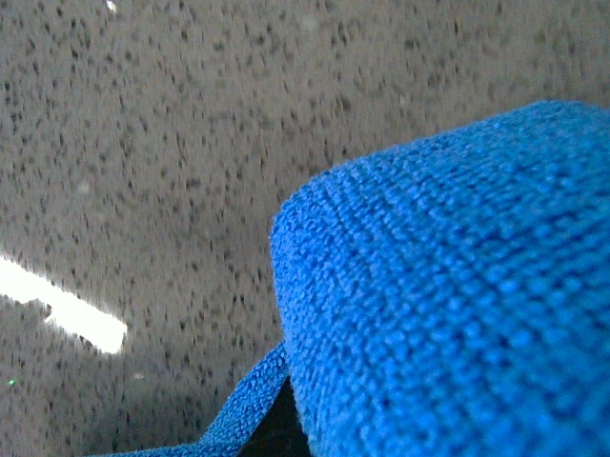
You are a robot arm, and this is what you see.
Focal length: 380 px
So is point <369, 120> further from the camera than 6.1 inches, would you say?
Answer: No.
So is point <251, 44> further from the camera than 8 inches, would you say?
Answer: No.
So is point <52, 387> further from the camera than 8 inches, would you say?
Answer: No.
